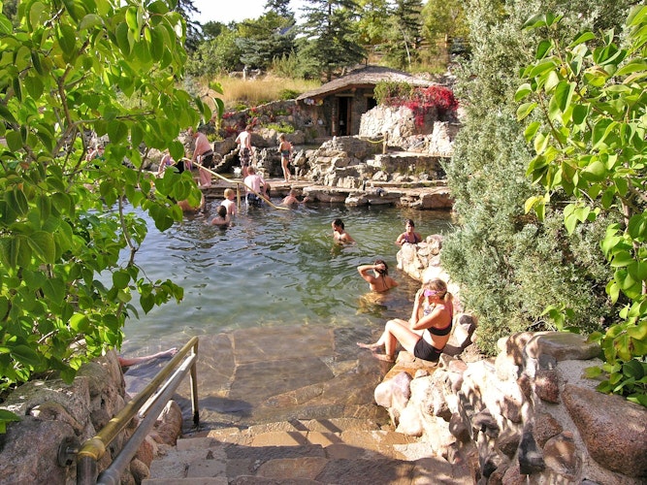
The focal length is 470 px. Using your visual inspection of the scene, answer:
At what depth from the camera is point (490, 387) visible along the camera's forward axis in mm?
3316

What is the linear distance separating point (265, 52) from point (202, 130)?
14758mm

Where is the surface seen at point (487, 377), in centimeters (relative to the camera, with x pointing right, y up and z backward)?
(120, -99, -341)

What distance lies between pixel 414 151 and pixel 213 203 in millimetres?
10461

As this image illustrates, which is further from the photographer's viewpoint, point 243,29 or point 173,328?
point 243,29

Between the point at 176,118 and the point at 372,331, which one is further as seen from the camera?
the point at 372,331

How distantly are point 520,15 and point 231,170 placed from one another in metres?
19.5

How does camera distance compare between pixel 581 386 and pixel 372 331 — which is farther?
pixel 372 331

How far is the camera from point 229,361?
6320 mm

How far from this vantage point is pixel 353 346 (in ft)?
22.0

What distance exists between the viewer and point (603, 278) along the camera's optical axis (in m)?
3.64

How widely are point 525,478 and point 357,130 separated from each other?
92.8 ft

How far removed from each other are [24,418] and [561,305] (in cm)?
311

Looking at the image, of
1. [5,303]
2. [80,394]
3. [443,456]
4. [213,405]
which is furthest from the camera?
[213,405]

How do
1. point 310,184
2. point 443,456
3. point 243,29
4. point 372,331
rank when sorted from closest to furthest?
point 443,456, point 372,331, point 310,184, point 243,29

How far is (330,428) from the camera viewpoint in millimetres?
4488

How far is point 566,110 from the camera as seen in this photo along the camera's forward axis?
5.81 ft

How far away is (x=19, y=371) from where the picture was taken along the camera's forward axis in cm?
235

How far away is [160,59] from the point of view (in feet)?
4.80

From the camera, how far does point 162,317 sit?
25.1ft

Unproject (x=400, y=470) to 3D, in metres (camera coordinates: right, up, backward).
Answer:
(0.53, -1.59, -3.24)

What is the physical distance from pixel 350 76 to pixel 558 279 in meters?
27.4

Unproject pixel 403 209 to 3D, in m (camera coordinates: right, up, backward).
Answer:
(2.77, 1.16, -16.19)
